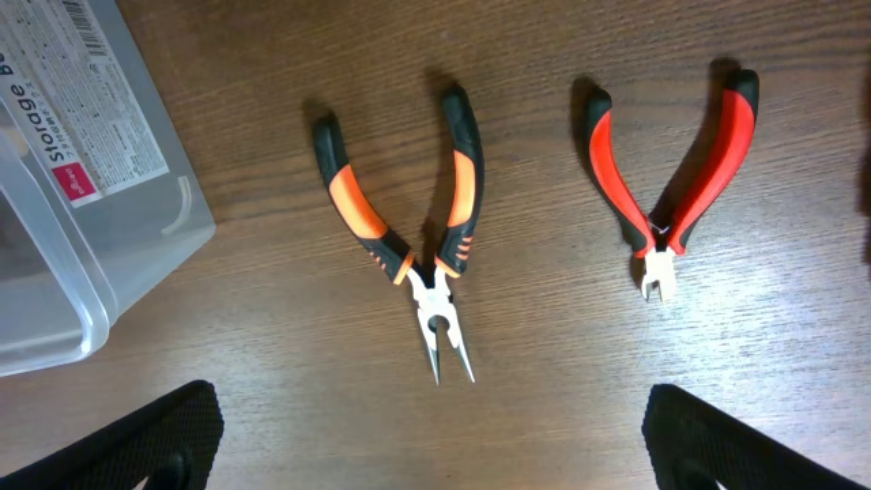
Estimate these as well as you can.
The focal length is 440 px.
**If you crop this photo from the top edge downward, is the white label located at <101, 157> the last of the two to be cut away, compared with the pliers located at <391, 252>?
1. no
2. yes**
1

**Scanning the image from left to right, would you reach the white label located at <101, 157> after or before the gripper?
1. after
2. before**
2

**If this photo were printed and then turned round through a full circle, which side would the white label located at <101, 157> be on, left or right?
1. left
2. right**
1

